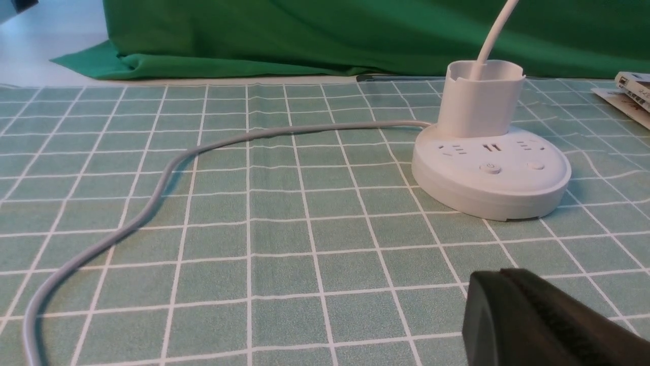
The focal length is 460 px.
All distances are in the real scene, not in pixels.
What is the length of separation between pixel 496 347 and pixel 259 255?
0.256 meters

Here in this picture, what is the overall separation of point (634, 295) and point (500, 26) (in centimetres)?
22.9

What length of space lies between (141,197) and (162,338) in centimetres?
14.7

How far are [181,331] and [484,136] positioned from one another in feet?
1.004

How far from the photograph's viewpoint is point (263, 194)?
15.47 inches

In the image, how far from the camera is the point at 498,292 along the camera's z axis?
10.3cm

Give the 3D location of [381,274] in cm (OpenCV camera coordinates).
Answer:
(3.8, 6.0, 32.4)

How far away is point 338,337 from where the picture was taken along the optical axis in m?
0.281

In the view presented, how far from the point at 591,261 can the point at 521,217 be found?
2.29 inches

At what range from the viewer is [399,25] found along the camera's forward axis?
59.3 cm

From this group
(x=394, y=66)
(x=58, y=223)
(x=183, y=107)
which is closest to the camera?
(x=58, y=223)

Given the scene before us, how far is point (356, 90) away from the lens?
57.3 centimetres

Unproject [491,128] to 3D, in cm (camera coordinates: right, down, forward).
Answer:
(15.0, -5.5, 42.0)

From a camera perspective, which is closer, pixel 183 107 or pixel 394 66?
pixel 183 107

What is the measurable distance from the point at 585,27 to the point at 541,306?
2.095ft

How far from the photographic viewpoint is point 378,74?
0.618 m

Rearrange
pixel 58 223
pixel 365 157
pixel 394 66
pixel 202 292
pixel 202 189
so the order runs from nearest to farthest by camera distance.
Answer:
1. pixel 202 292
2. pixel 58 223
3. pixel 202 189
4. pixel 365 157
5. pixel 394 66

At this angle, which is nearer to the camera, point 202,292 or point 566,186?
point 202,292

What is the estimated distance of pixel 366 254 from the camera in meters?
0.339

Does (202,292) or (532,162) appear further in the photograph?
(532,162)

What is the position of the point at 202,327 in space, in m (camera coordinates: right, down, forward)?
(-0.076, 0.086, 0.283)

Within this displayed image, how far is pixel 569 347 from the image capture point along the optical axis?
0.287ft

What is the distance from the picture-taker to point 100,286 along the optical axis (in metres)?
0.306
